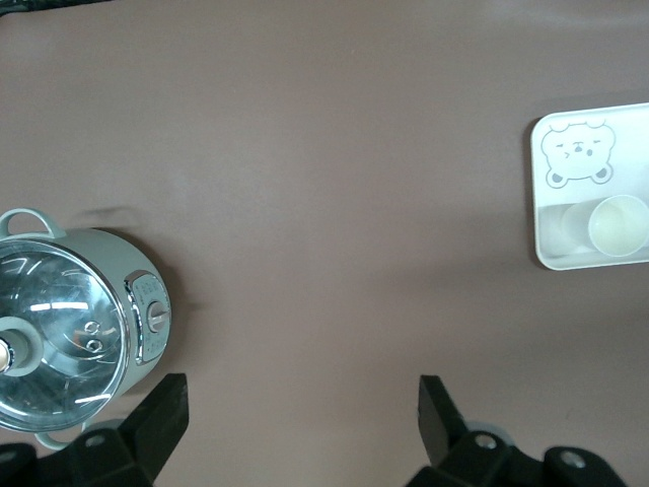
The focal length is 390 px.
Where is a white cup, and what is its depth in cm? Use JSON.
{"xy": [611, 225], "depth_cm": 48.0}
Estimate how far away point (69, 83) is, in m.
0.569
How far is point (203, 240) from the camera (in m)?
0.587
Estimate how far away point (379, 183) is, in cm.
56.9
